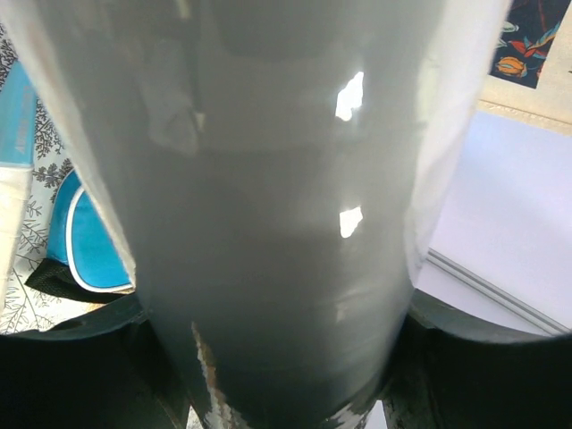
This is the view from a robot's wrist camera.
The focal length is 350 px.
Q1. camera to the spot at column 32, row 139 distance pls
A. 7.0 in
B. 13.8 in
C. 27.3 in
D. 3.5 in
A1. A

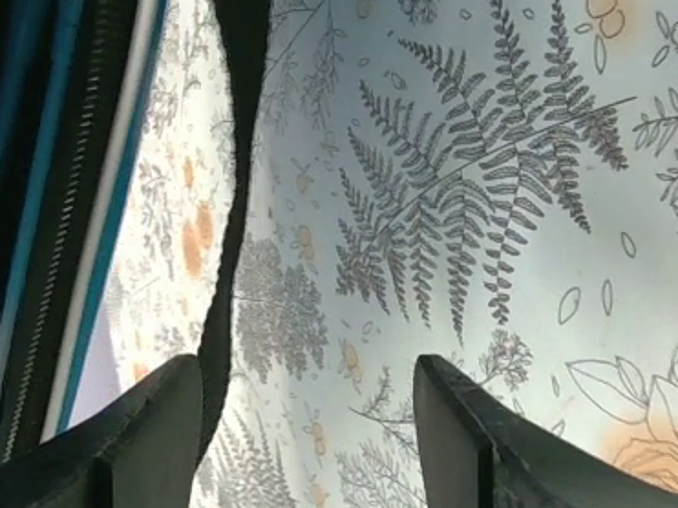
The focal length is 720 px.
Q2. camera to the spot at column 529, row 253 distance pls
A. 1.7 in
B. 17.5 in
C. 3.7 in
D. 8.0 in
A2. D

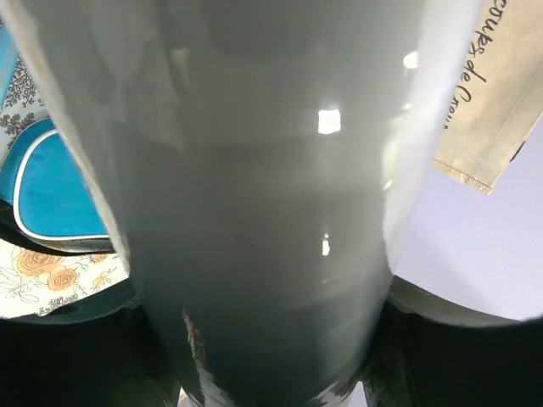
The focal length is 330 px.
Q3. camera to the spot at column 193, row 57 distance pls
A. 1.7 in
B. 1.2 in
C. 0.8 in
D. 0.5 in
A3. A

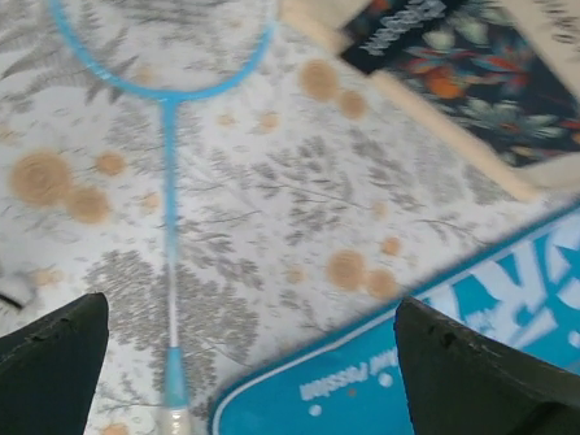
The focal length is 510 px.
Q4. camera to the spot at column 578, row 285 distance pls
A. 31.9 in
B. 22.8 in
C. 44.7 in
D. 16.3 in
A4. B

